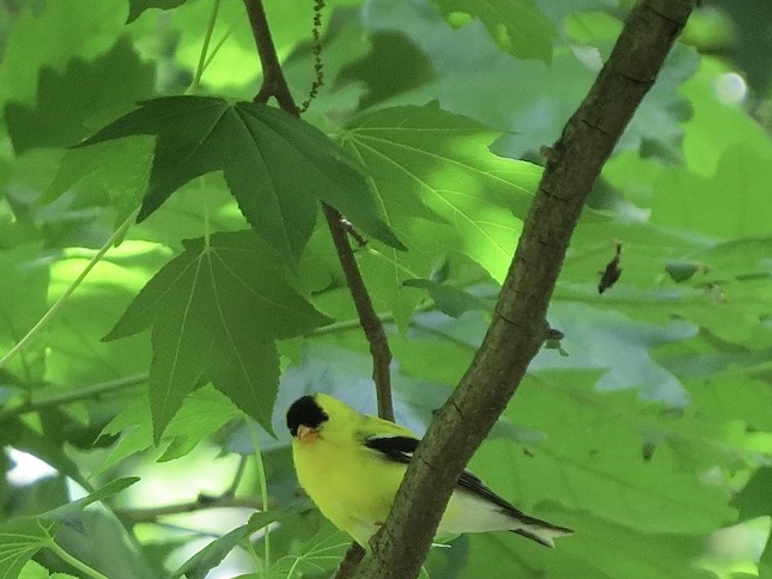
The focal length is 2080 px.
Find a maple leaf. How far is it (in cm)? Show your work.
Location: (251, 165)
Edge pixels: (119, 120), (400, 245)
Apparent size = √((400 − 119)² + (245 − 120)²) = 308 px
Actual size ≈ 11.5 cm
Depth = focal length × actual size ÷ apparent size = 2080 × 11.5 ÷ 308 = 77.7 cm
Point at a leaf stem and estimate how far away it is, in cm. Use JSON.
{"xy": [54, 306], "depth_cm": 85.4}
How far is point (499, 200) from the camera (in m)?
0.85
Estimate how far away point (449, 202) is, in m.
0.86
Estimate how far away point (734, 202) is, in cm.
122.2
